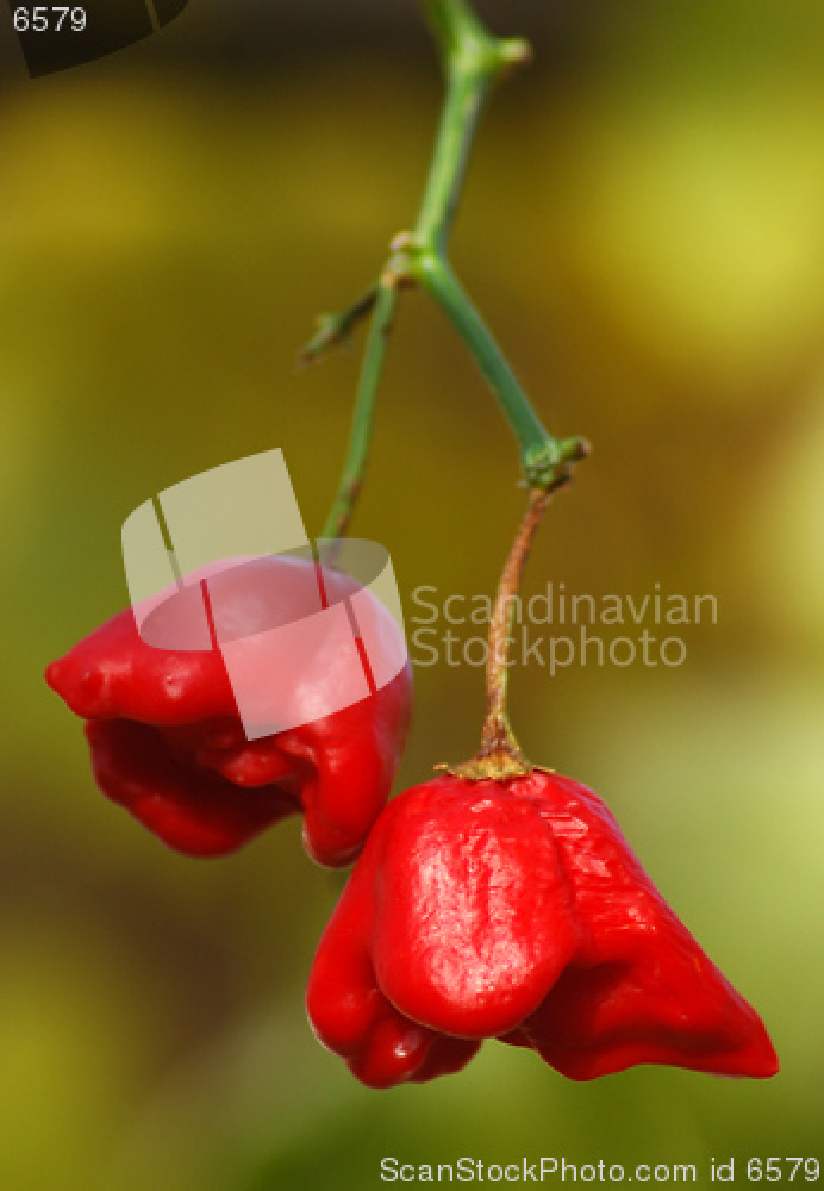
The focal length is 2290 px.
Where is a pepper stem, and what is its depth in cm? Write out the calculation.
Location: (498, 661)
Edge pixels: (489, 777), (532, 489)
Size in pixels = sqrt((532 - 489)^2 + (777 - 489)^2) = 291 px
True size ≈ 3.3 cm
Depth = focal length * true size / size in pixels = 2290 * 3.3 / 291 = 26.0 cm
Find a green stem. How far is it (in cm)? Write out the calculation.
Location: (363, 410)
Edge pixels: (336, 537), (389, 277)
Size in pixels = sqrt((389 - 336)^2 + (537 - 277)^2) = 265 px
True size ≈ 3.2 cm
Depth = focal length * true size / size in pixels = 2290 * 3.2 / 265 = 27.7 cm
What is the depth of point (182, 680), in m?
0.262
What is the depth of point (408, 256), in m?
0.267
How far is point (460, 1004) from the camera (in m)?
0.241
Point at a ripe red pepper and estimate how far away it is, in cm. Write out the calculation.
Location: (517, 946)
Edge pixels: (336, 908), (760, 1023)
Size in pixels = sqrt((760 - 336)^2 + (1023 - 908)^2) = 439 px
True size ≈ 4.9 cm
Depth = focal length * true size / size in pixels = 2290 * 4.9 / 439 = 25.6 cm
